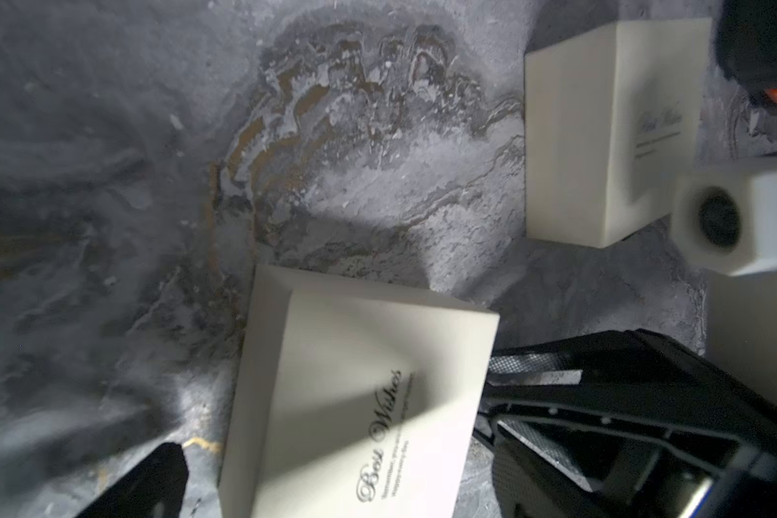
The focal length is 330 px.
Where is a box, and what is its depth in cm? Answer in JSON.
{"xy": [613, 86], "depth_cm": 12.2}
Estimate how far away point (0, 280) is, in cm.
8.0
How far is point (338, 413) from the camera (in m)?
0.089
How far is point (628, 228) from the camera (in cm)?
14.6
